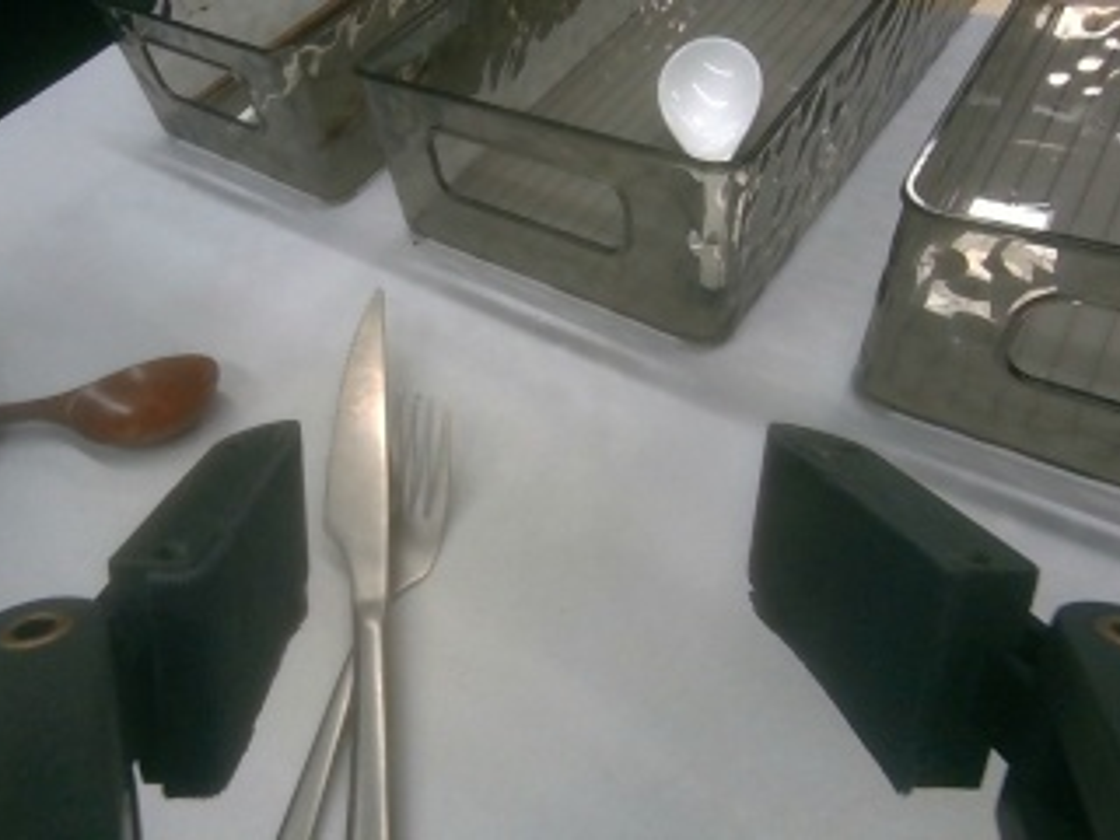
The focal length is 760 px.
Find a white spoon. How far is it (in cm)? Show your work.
Position in the image: (712, 71)
Edge pixels: (659, 98), (757, 98)
Apparent span = 757 - 659 = 98 px
Real span ≈ 4.0 cm
Distance = focal length × real span / apparent span = 760 × 4.0 / 98 = 31.0 cm
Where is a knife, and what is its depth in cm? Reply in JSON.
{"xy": [355, 516], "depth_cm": 23.8}
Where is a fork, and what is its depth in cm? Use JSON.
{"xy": [421, 428], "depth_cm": 27.1}
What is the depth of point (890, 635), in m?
0.074
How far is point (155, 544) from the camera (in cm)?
7.0
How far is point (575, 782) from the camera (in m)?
0.195
